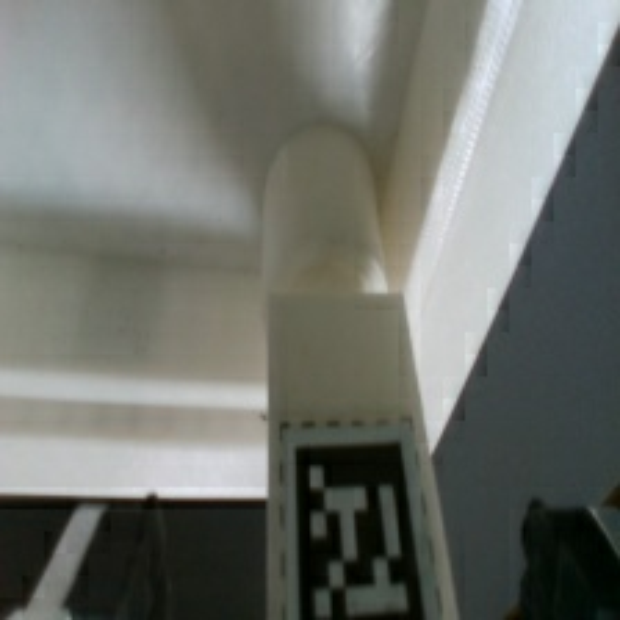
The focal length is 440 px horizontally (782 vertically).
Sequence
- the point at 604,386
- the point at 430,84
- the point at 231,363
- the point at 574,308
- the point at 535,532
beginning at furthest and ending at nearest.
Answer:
the point at 604,386
the point at 574,308
the point at 231,363
the point at 430,84
the point at 535,532

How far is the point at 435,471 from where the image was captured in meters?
0.22

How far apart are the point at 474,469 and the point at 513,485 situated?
0.03 meters

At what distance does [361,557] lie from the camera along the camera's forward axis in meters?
0.07

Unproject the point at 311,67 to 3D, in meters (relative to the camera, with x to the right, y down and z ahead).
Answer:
(-0.001, -0.034, 0.111)

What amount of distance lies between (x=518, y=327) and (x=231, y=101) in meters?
0.12

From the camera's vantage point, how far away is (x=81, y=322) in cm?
12.3

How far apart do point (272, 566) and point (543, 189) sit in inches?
3.17

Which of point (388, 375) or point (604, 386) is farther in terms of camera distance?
point (604, 386)

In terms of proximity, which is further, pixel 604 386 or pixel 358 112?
pixel 604 386

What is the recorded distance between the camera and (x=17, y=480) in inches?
5.26

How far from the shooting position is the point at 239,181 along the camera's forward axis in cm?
12.5

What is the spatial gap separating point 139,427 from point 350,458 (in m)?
0.07

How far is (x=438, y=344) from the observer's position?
0.13m

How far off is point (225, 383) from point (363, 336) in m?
0.05

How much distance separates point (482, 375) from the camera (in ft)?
0.61

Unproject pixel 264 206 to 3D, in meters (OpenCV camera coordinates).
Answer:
(-0.015, -0.016, 0.129)

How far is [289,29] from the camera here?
0.348 feet

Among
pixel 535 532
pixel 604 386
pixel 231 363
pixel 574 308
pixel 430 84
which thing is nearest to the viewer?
pixel 535 532

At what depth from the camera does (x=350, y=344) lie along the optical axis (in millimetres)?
92

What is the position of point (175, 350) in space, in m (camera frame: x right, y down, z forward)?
(-0.040, 0.007, 0.126)

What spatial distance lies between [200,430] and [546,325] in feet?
0.44
